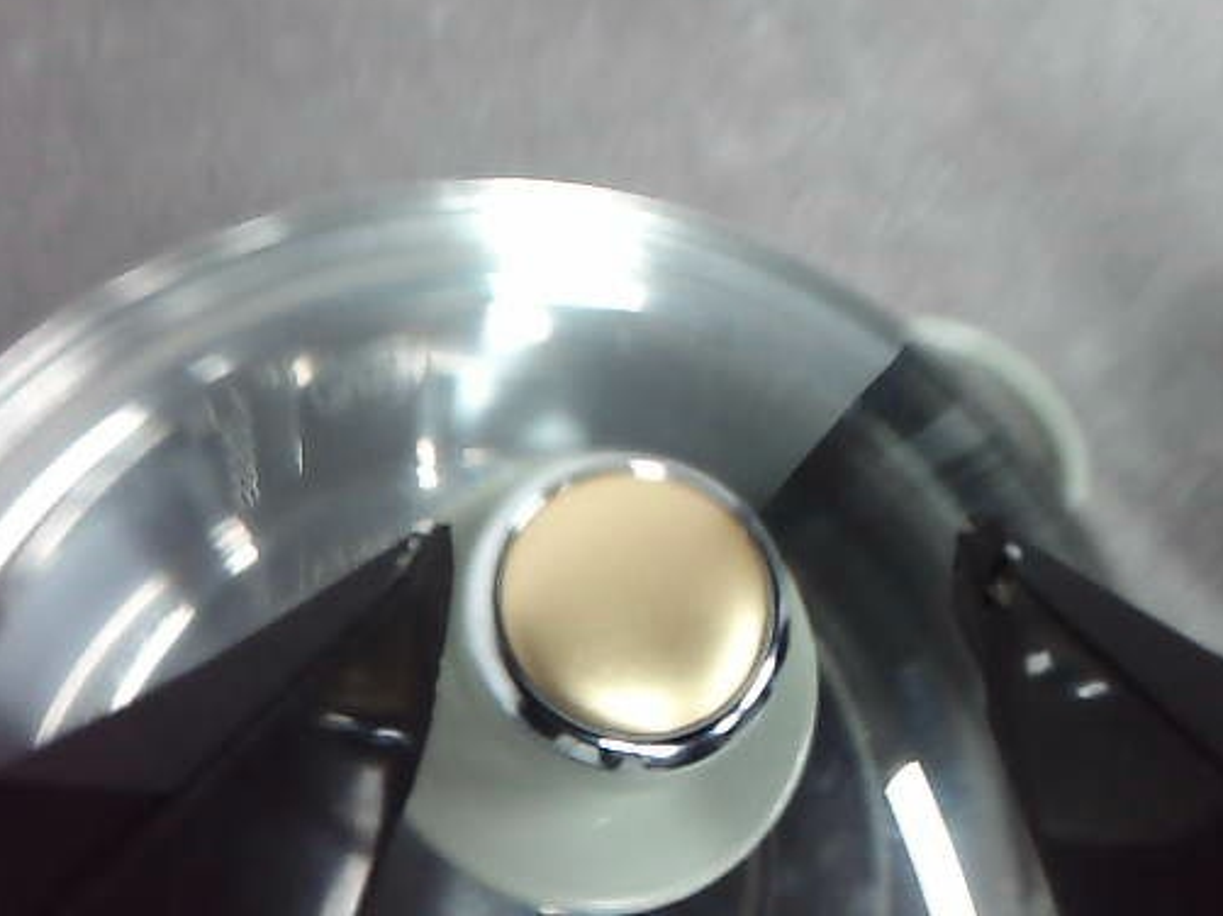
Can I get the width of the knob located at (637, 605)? about 4.0 centimeters
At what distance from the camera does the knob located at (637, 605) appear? about 15.7 centimeters
